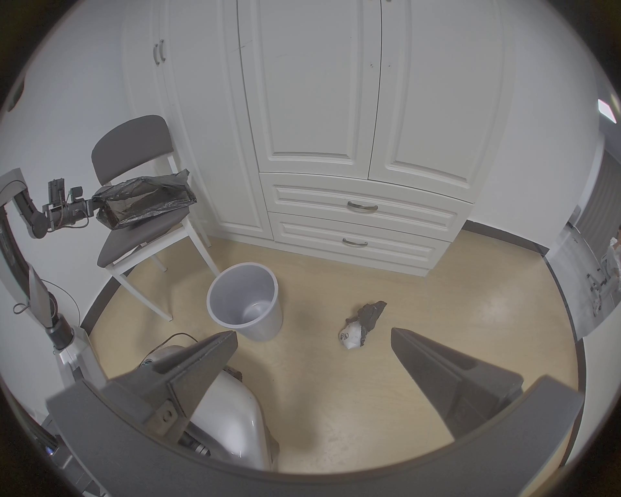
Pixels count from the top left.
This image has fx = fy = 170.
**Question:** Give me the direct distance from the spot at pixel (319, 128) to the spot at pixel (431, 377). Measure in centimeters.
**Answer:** 56.5 centimeters.

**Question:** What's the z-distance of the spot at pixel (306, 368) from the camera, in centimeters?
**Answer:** 51.6 centimeters.

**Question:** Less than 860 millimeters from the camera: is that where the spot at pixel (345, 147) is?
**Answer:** Yes.

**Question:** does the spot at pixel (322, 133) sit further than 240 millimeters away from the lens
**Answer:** Yes.

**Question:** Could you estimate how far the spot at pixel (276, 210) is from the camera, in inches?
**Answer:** 28.0 inches.

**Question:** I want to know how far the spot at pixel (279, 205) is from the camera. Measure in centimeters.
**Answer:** 68.4 centimeters.

